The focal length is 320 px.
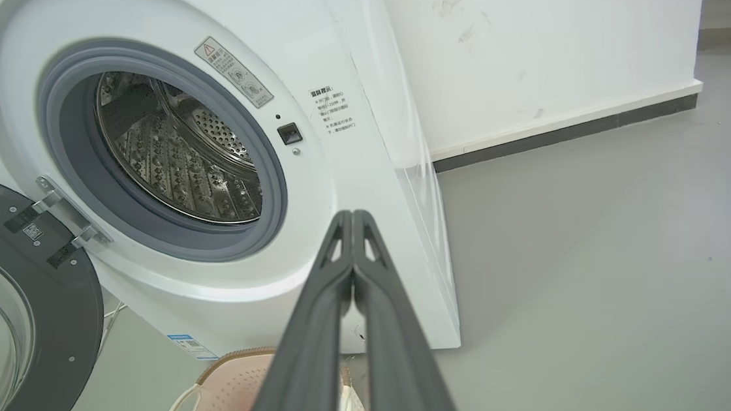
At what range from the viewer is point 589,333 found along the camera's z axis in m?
0.55

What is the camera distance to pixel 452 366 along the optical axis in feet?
1.91

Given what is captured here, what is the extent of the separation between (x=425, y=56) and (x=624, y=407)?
82.1cm

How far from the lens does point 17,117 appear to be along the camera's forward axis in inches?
15.10

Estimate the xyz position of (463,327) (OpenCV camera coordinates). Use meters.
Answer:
(0.188, 0.235, 0.631)

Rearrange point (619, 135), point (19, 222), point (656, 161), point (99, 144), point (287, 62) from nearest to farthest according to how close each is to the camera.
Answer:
point (287, 62)
point (19, 222)
point (99, 144)
point (656, 161)
point (619, 135)

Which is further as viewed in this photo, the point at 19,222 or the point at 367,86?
the point at 19,222

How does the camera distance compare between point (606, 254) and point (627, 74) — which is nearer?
point (606, 254)

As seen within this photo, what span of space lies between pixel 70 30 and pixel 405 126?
1.461ft

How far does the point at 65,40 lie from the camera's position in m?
0.31

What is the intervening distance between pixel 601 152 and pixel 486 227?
14.81 inches

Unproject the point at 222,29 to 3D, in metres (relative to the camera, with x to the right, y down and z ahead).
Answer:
(-0.135, -0.167, 0.292)

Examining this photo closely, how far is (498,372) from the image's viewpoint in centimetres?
55.2

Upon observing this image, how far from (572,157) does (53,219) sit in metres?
1.13

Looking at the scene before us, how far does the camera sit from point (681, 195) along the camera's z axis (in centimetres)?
68.2

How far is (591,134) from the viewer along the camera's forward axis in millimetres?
924

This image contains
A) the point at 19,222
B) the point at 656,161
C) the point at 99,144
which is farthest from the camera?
the point at 656,161

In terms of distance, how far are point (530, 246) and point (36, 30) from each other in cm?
87.3

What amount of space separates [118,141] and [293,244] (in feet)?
1.23

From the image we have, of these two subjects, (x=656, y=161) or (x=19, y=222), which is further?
(x=656, y=161)

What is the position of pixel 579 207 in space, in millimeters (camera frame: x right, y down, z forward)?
(487, 3, 753)

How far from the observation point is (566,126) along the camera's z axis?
91.1cm

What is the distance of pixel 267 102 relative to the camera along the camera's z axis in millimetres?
338
